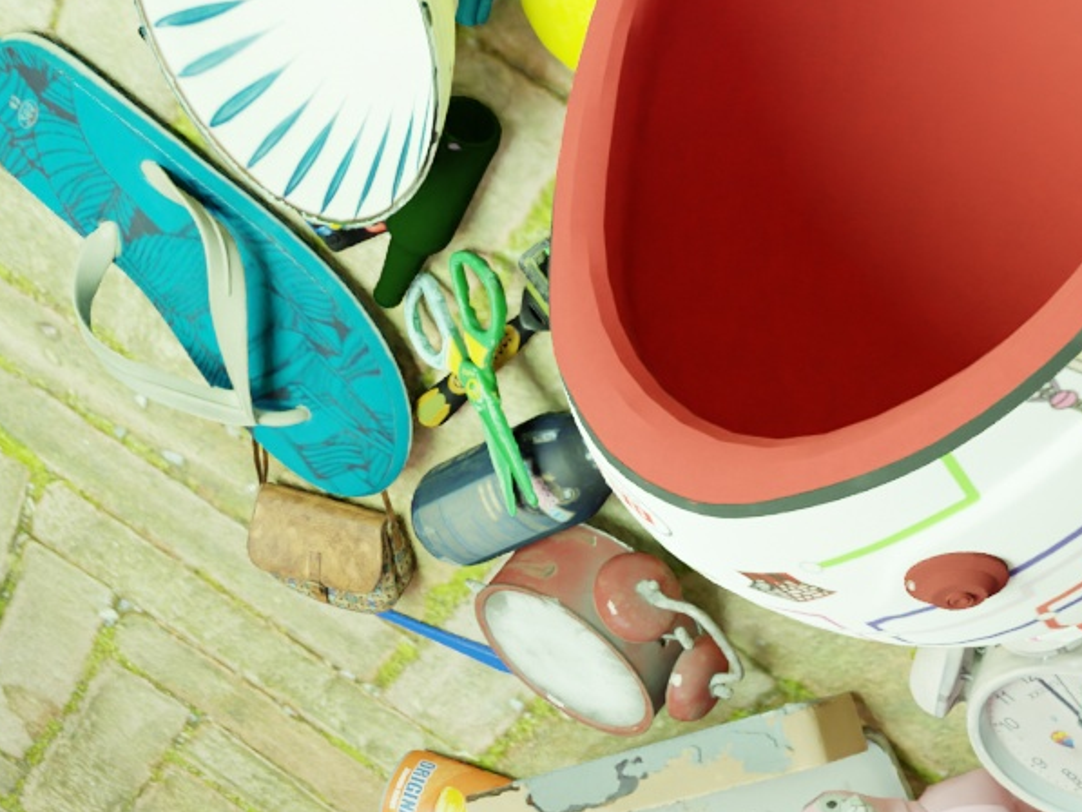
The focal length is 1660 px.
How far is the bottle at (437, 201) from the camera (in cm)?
74.3
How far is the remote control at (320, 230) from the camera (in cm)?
76.0
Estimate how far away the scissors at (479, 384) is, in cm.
77.8
